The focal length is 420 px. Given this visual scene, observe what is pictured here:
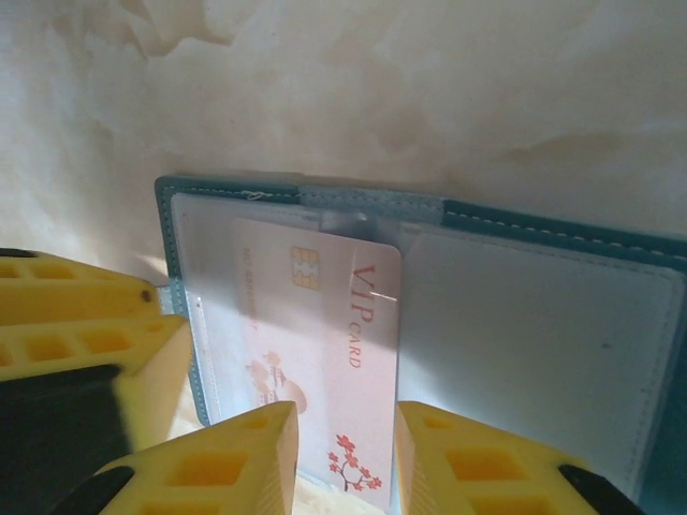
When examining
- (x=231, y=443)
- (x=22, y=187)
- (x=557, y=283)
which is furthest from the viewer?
(x=22, y=187)

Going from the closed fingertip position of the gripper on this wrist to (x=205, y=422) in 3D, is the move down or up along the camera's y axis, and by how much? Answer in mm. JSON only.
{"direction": "down", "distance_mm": 30}

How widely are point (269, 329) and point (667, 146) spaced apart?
10.7 centimetres

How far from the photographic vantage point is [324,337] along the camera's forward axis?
0.121 meters

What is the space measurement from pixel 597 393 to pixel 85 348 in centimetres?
11.5

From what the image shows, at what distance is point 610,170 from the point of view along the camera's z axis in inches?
3.29

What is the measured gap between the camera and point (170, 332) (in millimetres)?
110

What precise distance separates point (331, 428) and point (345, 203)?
2.79 inches

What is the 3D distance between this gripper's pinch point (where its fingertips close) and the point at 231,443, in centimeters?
3.0

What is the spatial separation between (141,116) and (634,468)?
17.2cm

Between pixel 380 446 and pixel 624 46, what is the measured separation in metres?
0.114

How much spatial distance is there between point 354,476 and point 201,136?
0.119 meters

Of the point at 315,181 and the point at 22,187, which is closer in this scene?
the point at 315,181

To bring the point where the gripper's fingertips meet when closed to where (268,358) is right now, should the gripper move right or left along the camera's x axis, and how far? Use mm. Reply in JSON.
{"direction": "left", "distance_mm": 24}

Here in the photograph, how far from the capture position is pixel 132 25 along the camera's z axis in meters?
0.130

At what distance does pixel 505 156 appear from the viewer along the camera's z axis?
92 millimetres

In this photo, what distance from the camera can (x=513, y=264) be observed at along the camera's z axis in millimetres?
95

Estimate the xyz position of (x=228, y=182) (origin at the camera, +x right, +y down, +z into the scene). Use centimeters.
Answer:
(-3.5, -2.4, 12.9)

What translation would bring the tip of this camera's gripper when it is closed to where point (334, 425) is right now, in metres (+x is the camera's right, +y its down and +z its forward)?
(-0.004, 0.015, 0.037)

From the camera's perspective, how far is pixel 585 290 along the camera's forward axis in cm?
9.0

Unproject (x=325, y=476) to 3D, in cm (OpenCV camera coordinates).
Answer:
(-0.6, 7.3, 14.3)

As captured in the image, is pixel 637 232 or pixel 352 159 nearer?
pixel 637 232

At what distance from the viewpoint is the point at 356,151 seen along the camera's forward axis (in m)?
0.108

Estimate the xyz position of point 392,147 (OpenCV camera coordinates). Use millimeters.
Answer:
(12, -28, 103)

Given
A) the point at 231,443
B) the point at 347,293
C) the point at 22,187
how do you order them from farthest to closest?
the point at 22,187, the point at 347,293, the point at 231,443

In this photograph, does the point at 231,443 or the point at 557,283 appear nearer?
the point at 231,443

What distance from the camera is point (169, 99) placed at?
132mm
